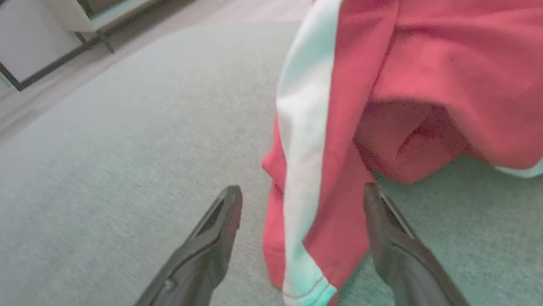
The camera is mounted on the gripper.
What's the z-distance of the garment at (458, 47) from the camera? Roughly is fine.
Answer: About 0.11 meters
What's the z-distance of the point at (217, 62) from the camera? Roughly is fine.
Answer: About 0.34 meters
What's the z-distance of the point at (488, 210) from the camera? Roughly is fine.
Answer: About 0.13 meters
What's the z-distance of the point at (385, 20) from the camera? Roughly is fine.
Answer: About 0.11 meters
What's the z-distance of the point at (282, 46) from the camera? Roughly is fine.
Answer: About 0.32 meters
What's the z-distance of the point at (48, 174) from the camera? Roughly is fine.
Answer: About 0.30 meters
